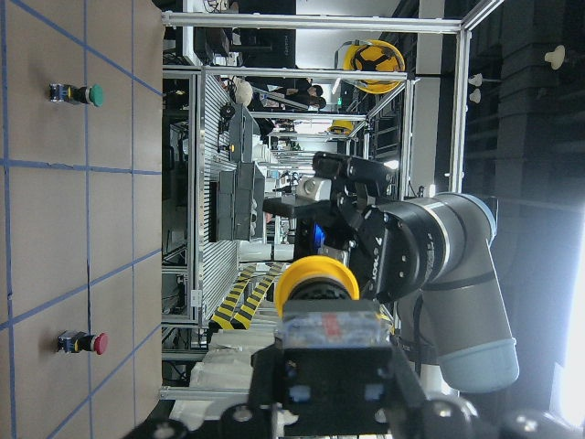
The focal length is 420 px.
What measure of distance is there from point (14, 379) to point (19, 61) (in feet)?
1.587

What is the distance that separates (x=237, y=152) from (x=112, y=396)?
170.5 centimetres

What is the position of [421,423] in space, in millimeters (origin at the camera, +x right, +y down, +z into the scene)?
(32, 52, 108)

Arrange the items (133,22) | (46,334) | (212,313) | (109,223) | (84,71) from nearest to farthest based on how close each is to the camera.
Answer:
1. (46,334)
2. (84,71)
3. (109,223)
4. (133,22)
5. (212,313)

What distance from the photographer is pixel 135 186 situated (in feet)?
3.653

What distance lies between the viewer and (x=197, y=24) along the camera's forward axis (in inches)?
50.97

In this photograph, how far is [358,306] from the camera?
0.152 metres

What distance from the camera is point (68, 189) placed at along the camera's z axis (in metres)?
0.785

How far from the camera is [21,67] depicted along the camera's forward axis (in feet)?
2.104

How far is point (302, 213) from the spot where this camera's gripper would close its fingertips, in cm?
10.5

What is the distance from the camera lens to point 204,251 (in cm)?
199.6

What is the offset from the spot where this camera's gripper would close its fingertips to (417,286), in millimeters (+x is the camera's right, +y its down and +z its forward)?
(73, -12, 135)

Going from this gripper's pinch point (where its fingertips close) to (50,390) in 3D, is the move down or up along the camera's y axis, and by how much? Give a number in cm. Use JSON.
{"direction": "down", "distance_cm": 24.1}

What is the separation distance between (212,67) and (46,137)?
4.114ft

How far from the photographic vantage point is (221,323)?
2.102 meters

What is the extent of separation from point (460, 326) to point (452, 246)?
98 millimetres

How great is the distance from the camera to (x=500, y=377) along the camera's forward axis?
1.288 ft

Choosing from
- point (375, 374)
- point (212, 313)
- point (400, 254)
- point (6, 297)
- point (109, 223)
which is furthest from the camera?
point (212, 313)

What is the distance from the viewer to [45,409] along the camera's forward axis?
733mm

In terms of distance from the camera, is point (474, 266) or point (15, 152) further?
point (15, 152)

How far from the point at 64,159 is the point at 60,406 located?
1.497 feet

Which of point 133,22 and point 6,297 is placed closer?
point 6,297

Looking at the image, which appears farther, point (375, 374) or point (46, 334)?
point (46, 334)

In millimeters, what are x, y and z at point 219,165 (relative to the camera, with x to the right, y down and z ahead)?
(-397, -296, 2237)

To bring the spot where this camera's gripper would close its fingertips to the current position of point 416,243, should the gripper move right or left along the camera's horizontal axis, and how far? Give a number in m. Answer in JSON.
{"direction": "right", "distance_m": 0.070}

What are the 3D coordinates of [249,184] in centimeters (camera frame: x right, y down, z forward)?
(-22.8, -18.7, 214.9)

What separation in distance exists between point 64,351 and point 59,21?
1.925 feet
